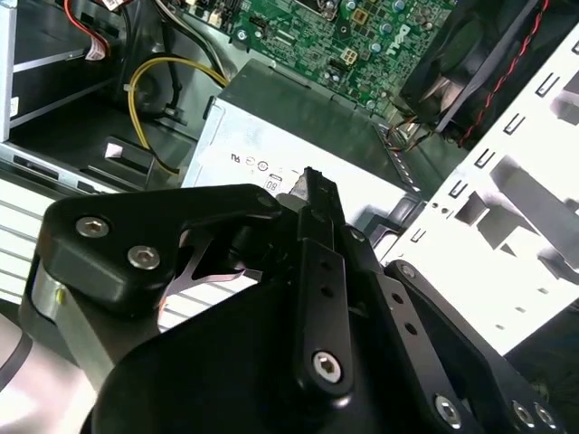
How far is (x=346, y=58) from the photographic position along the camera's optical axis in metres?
0.317

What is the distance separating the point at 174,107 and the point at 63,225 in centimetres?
31.2

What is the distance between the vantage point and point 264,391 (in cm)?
6.4

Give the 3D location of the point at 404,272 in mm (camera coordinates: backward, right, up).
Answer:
(-121, 39, -20)

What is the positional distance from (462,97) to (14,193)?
290 mm

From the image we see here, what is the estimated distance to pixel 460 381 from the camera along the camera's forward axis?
91mm

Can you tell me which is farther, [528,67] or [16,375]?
[16,375]

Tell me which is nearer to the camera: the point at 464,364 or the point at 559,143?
the point at 464,364

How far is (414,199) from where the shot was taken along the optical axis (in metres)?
0.228

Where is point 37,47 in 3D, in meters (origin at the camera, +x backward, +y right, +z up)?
(-0.233, -0.165, 0.110)

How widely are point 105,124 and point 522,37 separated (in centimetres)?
30.8

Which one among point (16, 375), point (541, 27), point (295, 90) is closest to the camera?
point (541, 27)

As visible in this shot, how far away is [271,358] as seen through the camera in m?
0.071

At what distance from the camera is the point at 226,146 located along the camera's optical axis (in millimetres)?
216

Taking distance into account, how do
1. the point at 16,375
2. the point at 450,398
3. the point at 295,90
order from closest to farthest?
the point at 450,398 → the point at 295,90 → the point at 16,375

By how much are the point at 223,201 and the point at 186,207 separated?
1.4cm

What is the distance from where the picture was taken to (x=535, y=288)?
0.467 m

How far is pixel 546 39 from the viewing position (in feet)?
0.565

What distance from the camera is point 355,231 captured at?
0.133 m

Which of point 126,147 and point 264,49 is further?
point 264,49

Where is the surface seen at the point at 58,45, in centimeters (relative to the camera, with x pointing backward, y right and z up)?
(-25.1, -16.3, 11.9)

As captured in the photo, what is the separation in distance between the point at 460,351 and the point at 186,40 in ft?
1.089

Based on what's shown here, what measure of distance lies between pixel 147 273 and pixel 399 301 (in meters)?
0.064
